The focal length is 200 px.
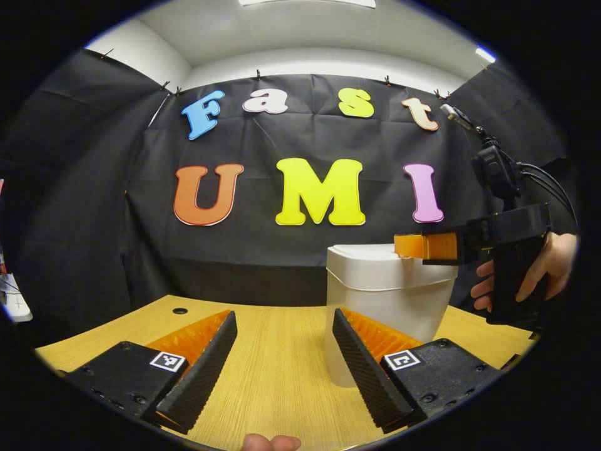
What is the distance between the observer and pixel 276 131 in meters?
0.75

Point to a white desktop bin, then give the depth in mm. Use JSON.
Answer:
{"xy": [384, 294], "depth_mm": 211}

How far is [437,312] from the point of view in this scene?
0.22 metres

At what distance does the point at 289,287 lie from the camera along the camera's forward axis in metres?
0.68

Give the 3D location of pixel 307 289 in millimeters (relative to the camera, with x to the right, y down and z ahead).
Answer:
(26, 258, 682)

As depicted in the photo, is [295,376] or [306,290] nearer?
[295,376]

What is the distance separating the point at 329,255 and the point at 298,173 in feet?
1.62

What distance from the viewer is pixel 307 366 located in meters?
0.29

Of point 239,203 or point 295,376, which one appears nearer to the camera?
point 295,376

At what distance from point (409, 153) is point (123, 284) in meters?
1.39

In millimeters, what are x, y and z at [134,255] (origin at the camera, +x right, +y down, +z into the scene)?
(-670, 135, 596)

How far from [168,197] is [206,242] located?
274mm

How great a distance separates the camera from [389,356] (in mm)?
68

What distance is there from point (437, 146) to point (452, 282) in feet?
2.87

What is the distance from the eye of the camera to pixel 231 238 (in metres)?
0.69

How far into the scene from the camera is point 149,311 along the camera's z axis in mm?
425

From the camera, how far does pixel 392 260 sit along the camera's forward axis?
0.21 meters

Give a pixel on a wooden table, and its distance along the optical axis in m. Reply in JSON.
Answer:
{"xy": [265, 376], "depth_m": 0.254}

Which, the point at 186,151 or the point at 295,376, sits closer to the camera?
the point at 295,376
